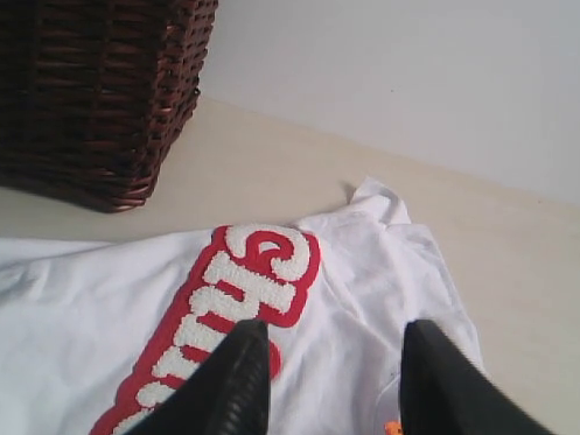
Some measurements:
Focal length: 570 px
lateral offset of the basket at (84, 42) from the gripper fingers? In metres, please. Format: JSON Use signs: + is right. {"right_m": -0.169}
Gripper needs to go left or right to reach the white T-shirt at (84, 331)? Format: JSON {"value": "left"}
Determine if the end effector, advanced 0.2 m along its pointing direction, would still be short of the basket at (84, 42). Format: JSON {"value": true}
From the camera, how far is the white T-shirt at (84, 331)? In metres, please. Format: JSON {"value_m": 0.364}
